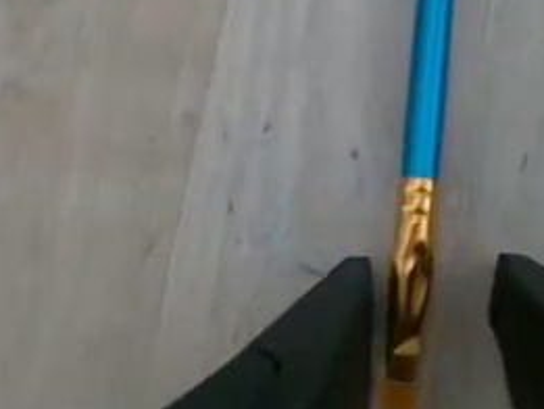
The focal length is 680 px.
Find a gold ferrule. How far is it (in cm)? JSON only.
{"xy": [413, 243], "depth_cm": 10.5}
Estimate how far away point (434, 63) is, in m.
0.109
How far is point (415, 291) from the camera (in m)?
0.104
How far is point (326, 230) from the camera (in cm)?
10.8
